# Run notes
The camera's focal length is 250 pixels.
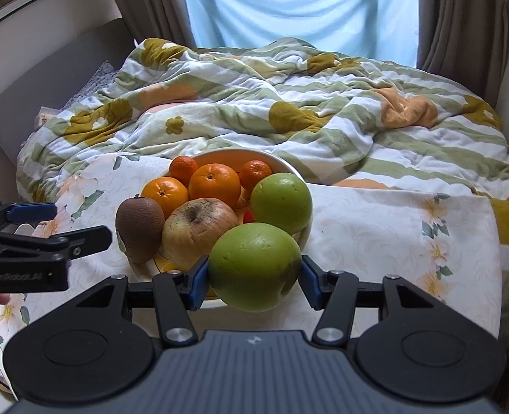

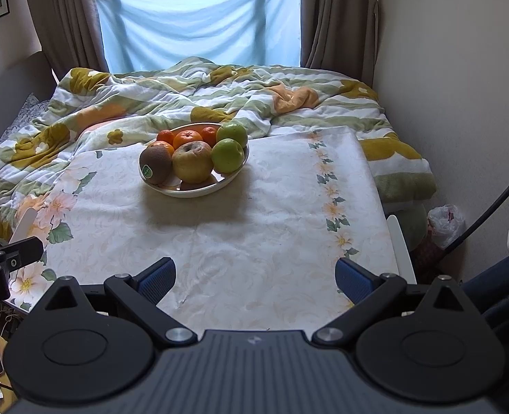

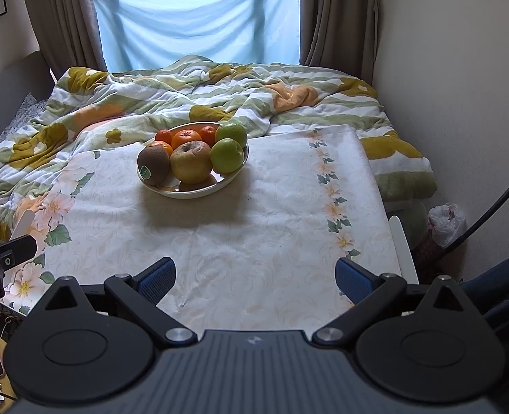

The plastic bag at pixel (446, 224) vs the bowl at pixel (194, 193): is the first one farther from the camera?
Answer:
Yes.
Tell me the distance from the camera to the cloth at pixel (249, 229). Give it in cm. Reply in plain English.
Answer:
The depth at the cloth at pixel (249, 229) is 36.1 cm.
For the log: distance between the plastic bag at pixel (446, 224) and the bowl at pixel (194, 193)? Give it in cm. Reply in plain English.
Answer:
The direct distance between the plastic bag at pixel (446, 224) and the bowl at pixel (194, 193) works out to 75.8 cm.
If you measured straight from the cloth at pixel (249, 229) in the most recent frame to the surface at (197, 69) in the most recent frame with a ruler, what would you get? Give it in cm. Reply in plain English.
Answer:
The distance from the cloth at pixel (249, 229) in the most recent frame to the surface at (197, 69) in the most recent frame is 109.2 cm.
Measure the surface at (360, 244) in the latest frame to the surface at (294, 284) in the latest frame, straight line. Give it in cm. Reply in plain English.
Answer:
A string stretched from the surface at (360, 244) in the latest frame to the surface at (294, 284) in the latest frame would measure 11.2 cm.
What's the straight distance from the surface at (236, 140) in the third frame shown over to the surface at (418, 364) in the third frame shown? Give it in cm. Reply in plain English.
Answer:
Straight-line distance, the surface at (236, 140) in the third frame shown to the surface at (418, 364) in the third frame shown: 39.2 cm.
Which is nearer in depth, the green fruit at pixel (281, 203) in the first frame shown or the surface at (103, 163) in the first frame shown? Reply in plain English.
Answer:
Of the green fruit at pixel (281, 203) in the first frame shown and the surface at (103, 163) in the first frame shown, the one in front from the camera's view is the green fruit at pixel (281, 203) in the first frame shown.
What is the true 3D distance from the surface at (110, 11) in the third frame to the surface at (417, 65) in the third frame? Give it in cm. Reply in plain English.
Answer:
The actual distance between the surface at (110, 11) in the third frame and the surface at (417, 65) in the third frame is close to 174.5 cm.
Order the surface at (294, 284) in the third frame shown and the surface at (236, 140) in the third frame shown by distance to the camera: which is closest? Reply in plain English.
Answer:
Of the surface at (236, 140) in the third frame shown and the surface at (294, 284) in the third frame shown, the one nearer the lens is the surface at (294, 284) in the third frame shown.
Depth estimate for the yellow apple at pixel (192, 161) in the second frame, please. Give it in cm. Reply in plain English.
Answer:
The distance between the lens and the yellow apple at pixel (192, 161) in the second frame is 37.5 cm.
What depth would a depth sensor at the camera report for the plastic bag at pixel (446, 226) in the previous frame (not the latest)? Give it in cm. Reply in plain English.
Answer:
The camera is separated from the plastic bag at pixel (446, 226) in the previous frame (not the latest) by 65.2 cm.
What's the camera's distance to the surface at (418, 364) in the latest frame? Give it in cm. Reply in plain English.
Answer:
The distance between the lens and the surface at (418, 364) in the latest frame is 4.1 cm.
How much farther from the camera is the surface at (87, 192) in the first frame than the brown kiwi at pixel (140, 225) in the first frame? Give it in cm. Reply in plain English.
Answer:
The surface at (87, 192) in the first frame sits deeper in the scene than the brown kiwi at pixel (140, 225) in the first frame, by 15.6 cm.
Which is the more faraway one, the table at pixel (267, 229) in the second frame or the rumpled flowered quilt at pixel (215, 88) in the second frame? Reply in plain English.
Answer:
Between the table at pixel (267, 229) in the second frame and the rumpled flowered quilt at pixel (215, 88) in the second frame, the greater distance from the camera belongs to the rumpled flowered quilt.
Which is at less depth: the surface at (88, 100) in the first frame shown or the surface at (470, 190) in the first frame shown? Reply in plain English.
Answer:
Depth-wise, of the surface at (88, 100) in the first frame shown and the surface at (470, 190) in the first frame shown, the nearer is the surface at (470, 190) in the first frame shown.
